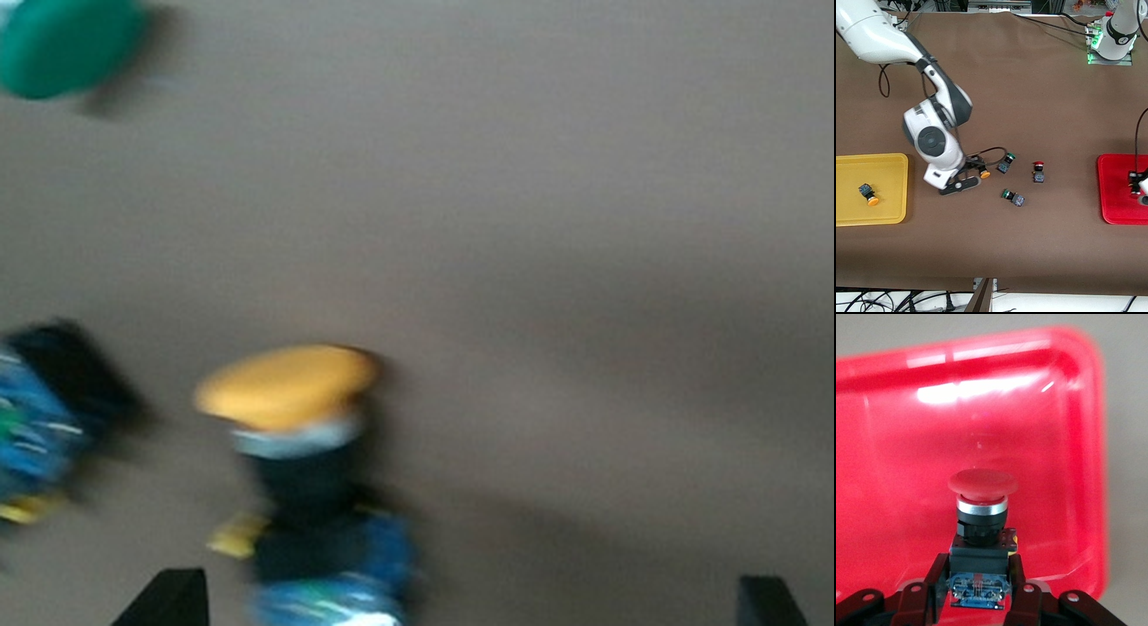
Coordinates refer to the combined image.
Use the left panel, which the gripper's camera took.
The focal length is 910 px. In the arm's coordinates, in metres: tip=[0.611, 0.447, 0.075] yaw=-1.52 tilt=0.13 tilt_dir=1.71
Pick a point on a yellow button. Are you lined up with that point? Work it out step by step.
Yellow button: pixel (305, 486)
Where the gripper would land: (533, 454)
Gap right in the image ≈ -0.052 m
Gap up in the image ≈ 0.000 m
Image right, in the arm's axes = (cos(yaw), sin(yaw)) = (cos(-1.52), sin(-1.52)) = (0.051, -0.999)
Image up, in the arm's axes = (-sin(yaw), cos(yaw)) = (0.999, 0.051)
Move = gap right · image right + gap up · image up = -0.052 · (0.051, -0.999) + 0.000 · (0.999, 0.051) = (-0.003, 0.052) m
Goal = tip + move = (0.611, 0.447) + (-0.003, 0.052) = (0.608, 0.499) m
Length of the move = √((-0.003)² + 0.052²) = 0.052 m
Lined up (within 0.02 m)? 0.052 ≥ 0.02, so no
